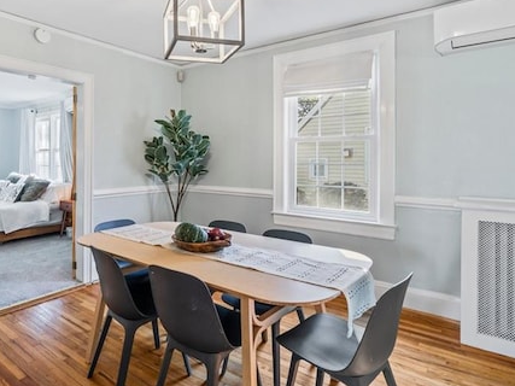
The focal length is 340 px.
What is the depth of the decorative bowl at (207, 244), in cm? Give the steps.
Edge pixels: (173, 244), (231, 239)
Actual span: about 33.6 cm
Apparent span = sqrt((231 - 173)^2 + (244 - 239)^2) = 58 px
Distance from the camera = focal length * actual span / apparent span = 340 * 33.6 / 58 = 197.0 cm
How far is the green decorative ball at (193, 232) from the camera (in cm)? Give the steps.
Edge pixels: (174, 231), (208, 236)
Actual span: about 20.6 cm
Apparent span = sqrt((208 - 174)^2 + (236 - 231)^2) = 34 px
Distance from the camera = focal length * actual span / apparent span = 340 * 20.6 / 34 = 206.0 cm
